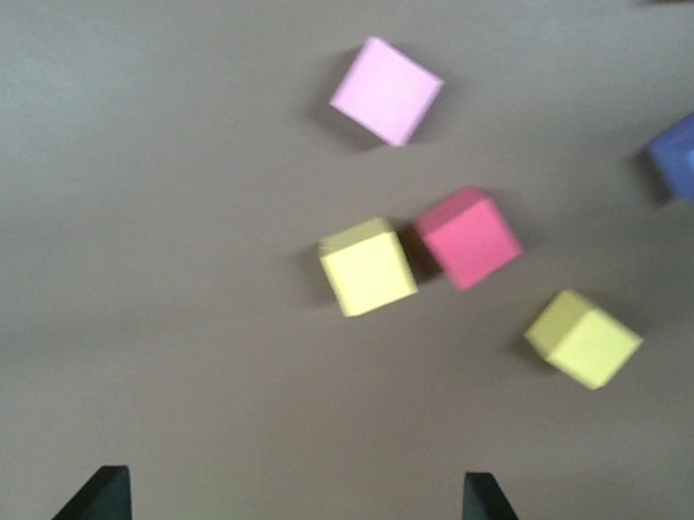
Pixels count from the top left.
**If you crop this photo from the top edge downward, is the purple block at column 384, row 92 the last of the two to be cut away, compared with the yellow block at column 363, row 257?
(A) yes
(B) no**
B

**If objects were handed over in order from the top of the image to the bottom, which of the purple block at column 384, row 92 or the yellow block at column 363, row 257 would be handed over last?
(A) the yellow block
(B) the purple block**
A

